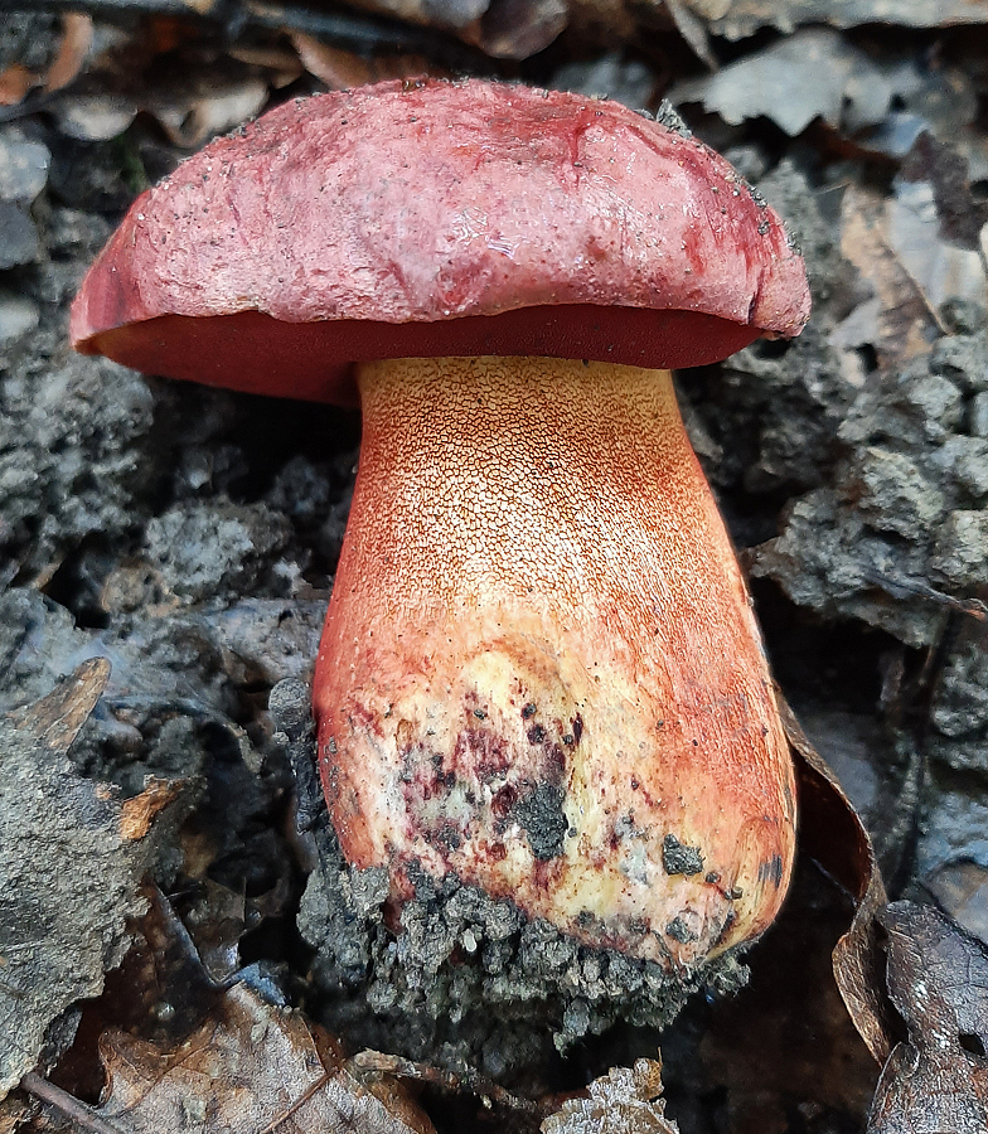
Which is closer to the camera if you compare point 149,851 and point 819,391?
point 149,851

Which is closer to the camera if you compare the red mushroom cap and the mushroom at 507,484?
red mushroom cap

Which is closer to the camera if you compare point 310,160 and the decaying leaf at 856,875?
point 310,160

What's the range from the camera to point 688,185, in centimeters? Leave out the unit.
13.1

